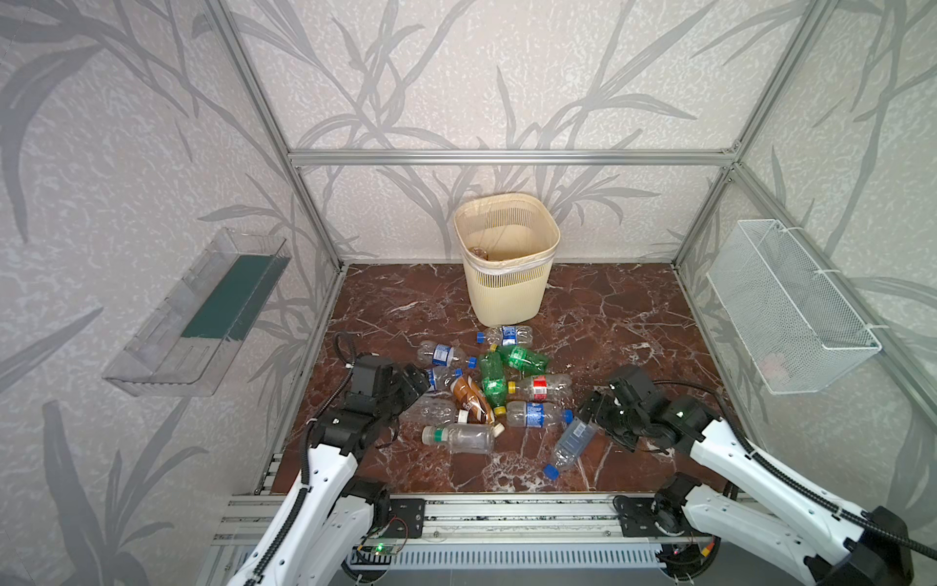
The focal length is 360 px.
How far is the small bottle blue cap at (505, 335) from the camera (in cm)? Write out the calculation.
Opposite edges: (476, 335), (534, 335)
True size ≈ 16.5 cm
Apparent size = 534 - 476 = 58 px
Depth = focal length · true size / apparent size = 360 · 16.5 / 58 = 102.4 cm
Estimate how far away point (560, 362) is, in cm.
99.8
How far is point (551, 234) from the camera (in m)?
0.932
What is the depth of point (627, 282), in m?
1.197
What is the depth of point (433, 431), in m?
0.834
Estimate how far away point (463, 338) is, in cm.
105.0
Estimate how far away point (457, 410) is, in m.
0.861
